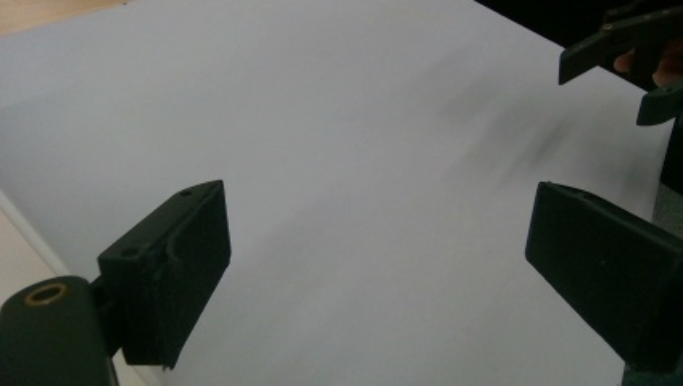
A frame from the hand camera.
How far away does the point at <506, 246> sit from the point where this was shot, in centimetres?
Around 25.9 cm.
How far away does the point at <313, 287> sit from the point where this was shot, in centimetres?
Around 21.1 cm.
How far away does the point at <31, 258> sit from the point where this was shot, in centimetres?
Around 18.9 cm.
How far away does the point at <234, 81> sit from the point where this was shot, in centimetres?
Around 30.2 cm.
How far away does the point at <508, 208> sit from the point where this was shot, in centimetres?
Around 28.2 cm.
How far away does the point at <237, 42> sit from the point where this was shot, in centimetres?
Around 33.4 cm.
